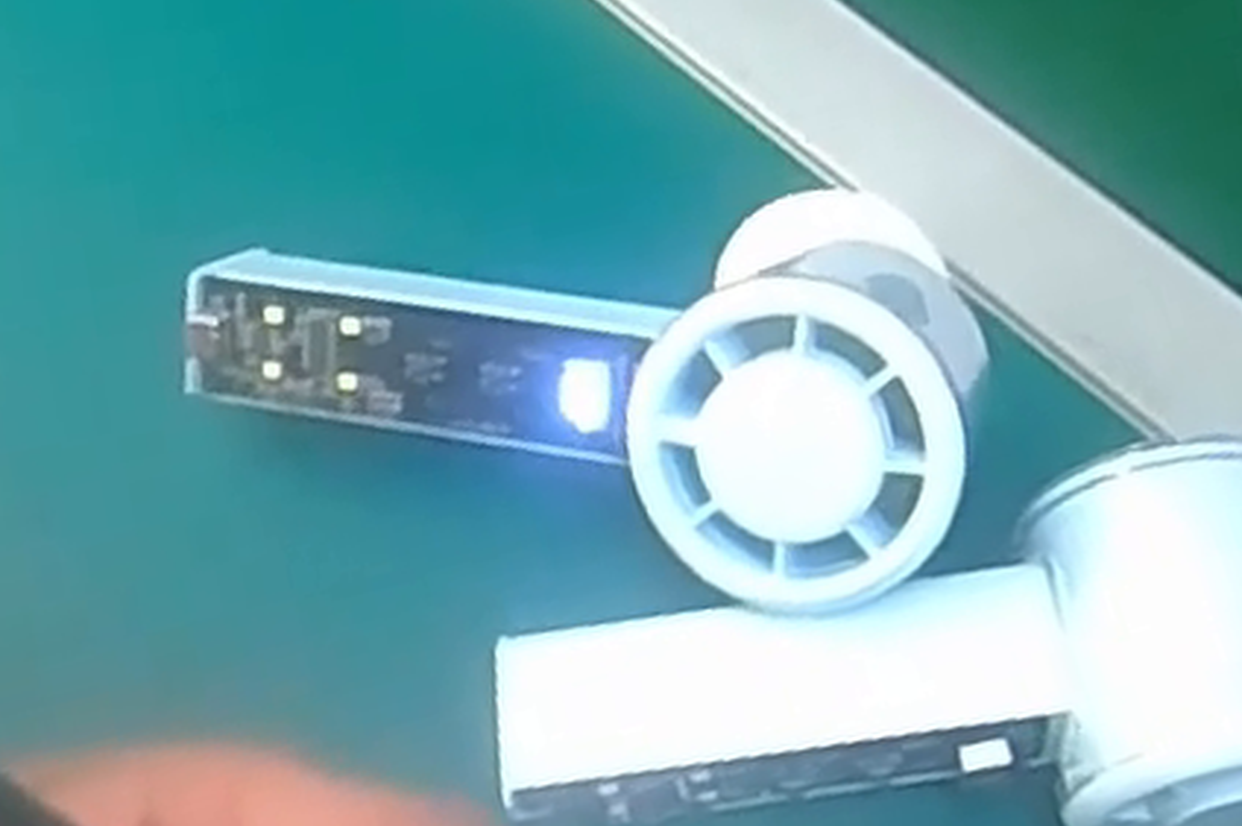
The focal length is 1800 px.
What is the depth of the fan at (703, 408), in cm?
34.3
